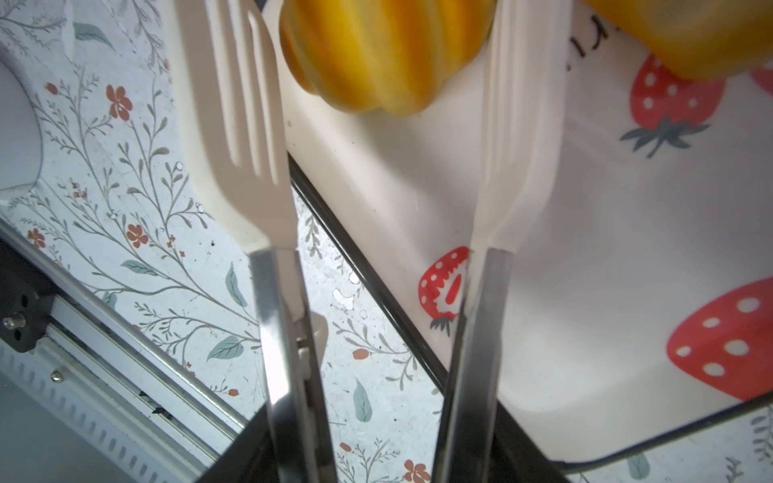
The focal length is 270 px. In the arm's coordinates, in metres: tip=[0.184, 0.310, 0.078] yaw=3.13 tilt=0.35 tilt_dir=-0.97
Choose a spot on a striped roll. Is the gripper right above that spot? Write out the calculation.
Striped roll: pixel (377, 55)
Spot straight below the gripper: (403, 325)
Gap right in the picture ≈ -0.006 m
Gap up in the picture ≈ 0.106 m
Picture right, in the arm's axes = (cos(yaw), sin(yaw)) = (cos(3.13), sin(3.13)) = (-1.000, 0.012)
Picture up, in the arm's axes = (-sin(yaw), cos(yaw)) = (-0.012, -1.000)
Move = gap right × picture right + gap up × picture up = -0.006 × (-1.000, 0.012) + 0.106 × (-0.012, -1.000) = (0.005, -0.106) m
Goal = tip + move = (0.184, 0.310) + (0.005, -0.106) = (0.189, 0.204) m
Distance to move = √(0.005² + (-0.106)²) = 0.106 m
Lined up (within 0.02 m)? 0.106 ≥ 0.02, so no
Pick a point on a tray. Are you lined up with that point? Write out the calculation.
Tray: pixel (586, 250)
Spot straight below the gripper: (403, 325)
Gap right in the picture ≈ 0.085 m
Gap up in the picture ≈ 0.039 m
Picture right, in the arm's axes = (cos(yaw), sin(yaw)) = (cos(3.13), sin(3.13)) = (-1.000, 0.012)
Picture up, in the arm's axes = (-sin(yaw), cos(yaw)) = (-0.012, -1.000)
Move = gap right × picture right + gap up × picture up = 0.085 × (-1.000, 0.012) + 0.039 × (-0.012, -1.000) = (-0.085, -0.038) m
Goal = tip + move = (0.184, 0.310) + (-0.085, -0.038) = (0.099, 0.272) m
Distance to move = √((-0.085)² + (-0.038)²) = 0.093 m
Lined up (within 0.02 m)? 0.093 ≥ 0.02, so no
